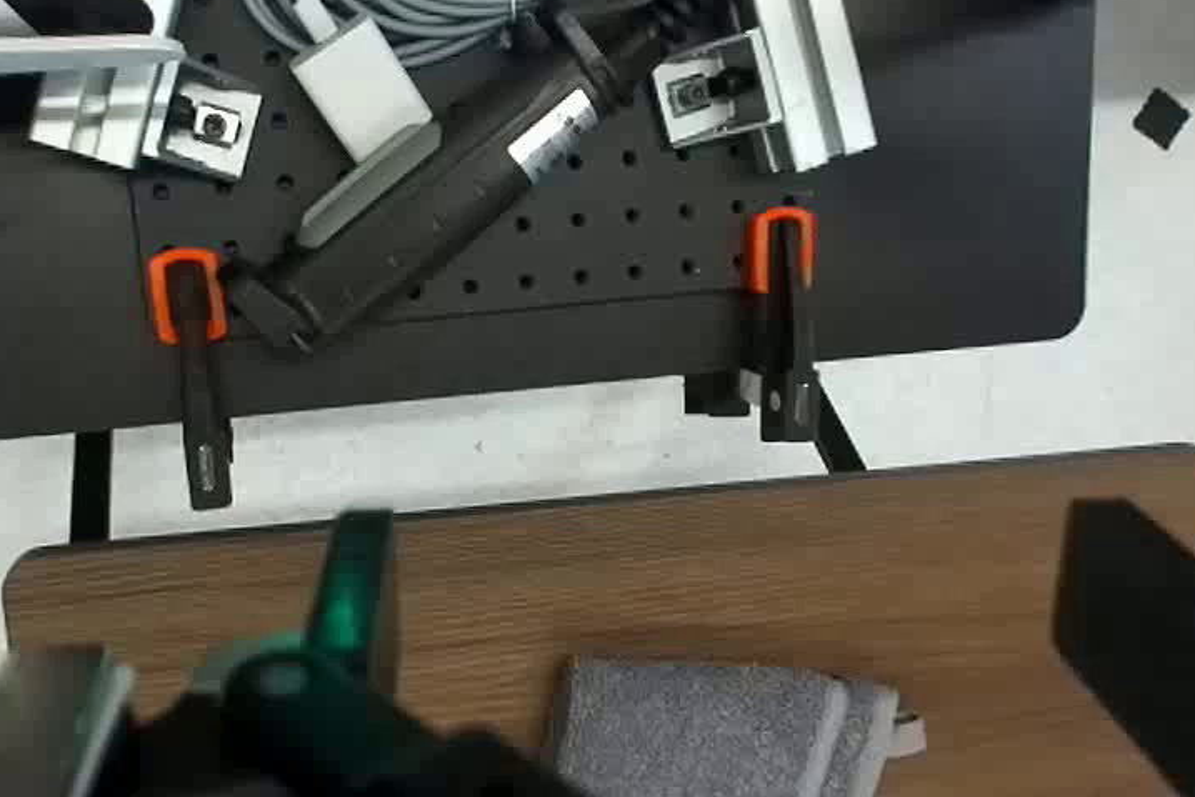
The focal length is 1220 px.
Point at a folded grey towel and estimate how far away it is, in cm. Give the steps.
Location: (712, 731)
Opposite edges: (547, 739), (899, 757)
Size in the image = sqrt((899 - 547)^2 + (757 - 739)^2) = 352 px
Real size: about 18.8 cm
Depth = focal length * real size / size in the image = 1220 * 18.8 / 352 = 65.2 cm
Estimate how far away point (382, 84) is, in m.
0.508
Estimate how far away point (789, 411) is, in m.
0.570
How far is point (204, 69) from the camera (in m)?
0.499
